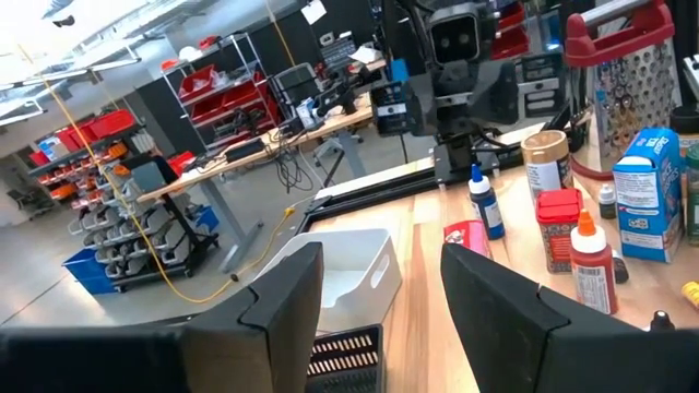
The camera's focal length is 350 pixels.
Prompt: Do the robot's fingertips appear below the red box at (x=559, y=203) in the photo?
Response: yes

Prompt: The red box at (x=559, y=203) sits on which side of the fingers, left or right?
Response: right

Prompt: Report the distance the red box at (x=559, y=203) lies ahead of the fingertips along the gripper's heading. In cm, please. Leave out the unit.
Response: 28.6

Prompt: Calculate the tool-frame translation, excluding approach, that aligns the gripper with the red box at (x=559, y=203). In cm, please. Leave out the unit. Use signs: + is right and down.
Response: [23.0, 8.8]

